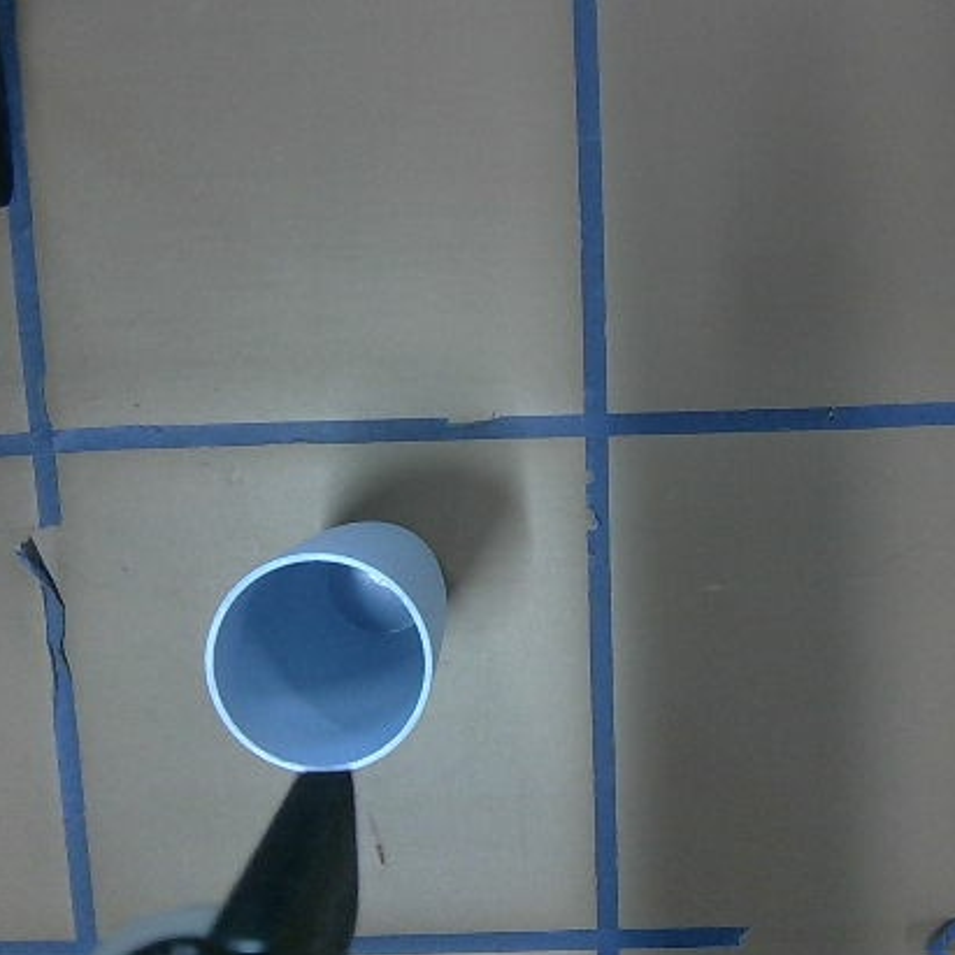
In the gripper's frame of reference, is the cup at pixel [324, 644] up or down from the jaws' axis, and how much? down by 2.9 in
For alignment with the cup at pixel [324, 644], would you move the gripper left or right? left
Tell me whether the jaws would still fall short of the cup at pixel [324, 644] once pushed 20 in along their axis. no
